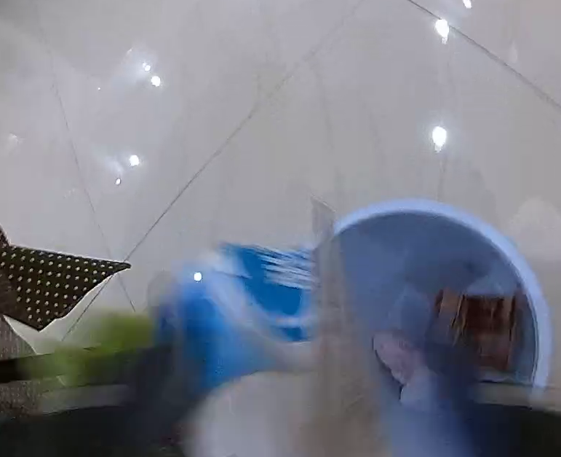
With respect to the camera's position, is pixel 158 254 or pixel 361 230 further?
pixel 158 254

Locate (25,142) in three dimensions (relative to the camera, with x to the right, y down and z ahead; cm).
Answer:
(-87.7, -27.8, 134.1)

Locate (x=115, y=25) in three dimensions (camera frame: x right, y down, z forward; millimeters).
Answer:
(-504, -600, 1189)

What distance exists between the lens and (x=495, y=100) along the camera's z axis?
1.932 feet

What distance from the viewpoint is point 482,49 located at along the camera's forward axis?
0.610 m

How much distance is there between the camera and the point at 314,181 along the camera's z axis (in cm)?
72.1

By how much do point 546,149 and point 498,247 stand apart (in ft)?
1.060

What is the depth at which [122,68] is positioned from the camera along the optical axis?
1101 mm

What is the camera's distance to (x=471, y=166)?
23.31 inches

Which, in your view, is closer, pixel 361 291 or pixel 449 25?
pixel 361 291

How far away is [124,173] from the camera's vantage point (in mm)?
989

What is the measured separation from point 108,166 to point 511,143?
0.873 m

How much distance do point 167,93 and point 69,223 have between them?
425 millimetres

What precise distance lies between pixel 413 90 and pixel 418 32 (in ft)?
0.371

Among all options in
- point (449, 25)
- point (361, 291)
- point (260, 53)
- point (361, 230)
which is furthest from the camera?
point (260, 53)

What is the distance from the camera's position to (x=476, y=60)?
2.013ft

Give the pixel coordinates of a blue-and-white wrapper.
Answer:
[247, 321]

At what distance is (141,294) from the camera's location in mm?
877
